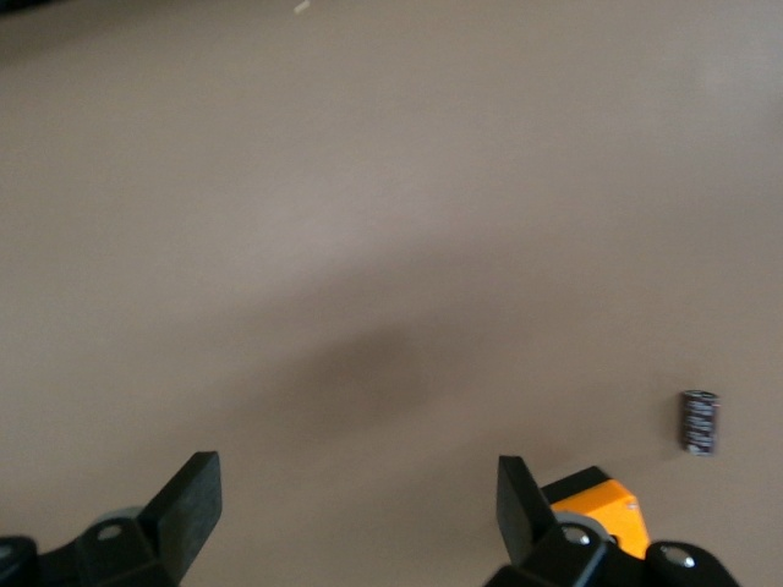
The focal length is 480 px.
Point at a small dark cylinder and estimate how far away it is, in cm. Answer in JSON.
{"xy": [699, 423], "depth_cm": 48.1}
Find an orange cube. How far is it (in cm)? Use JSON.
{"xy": [598, 500], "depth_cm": 44.8}
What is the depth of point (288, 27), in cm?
41.9
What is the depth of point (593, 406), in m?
0.490
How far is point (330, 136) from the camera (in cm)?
43.3
